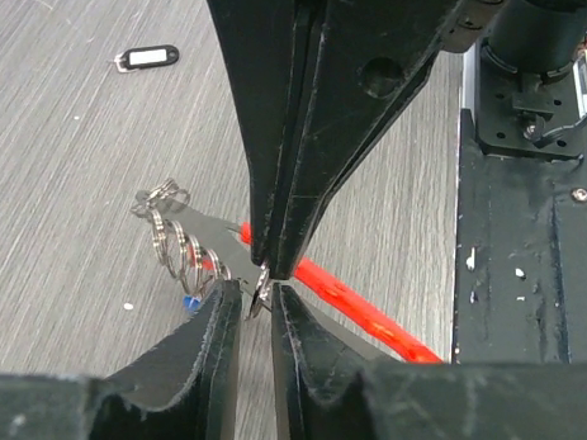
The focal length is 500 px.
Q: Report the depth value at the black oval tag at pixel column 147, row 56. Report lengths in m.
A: 0.413 meters.
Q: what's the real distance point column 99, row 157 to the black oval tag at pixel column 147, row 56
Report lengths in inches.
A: 4.3 inches.
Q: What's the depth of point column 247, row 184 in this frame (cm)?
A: 34.5 centimeters.
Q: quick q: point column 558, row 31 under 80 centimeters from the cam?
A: Yes.
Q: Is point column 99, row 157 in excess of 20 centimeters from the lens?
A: Yes.
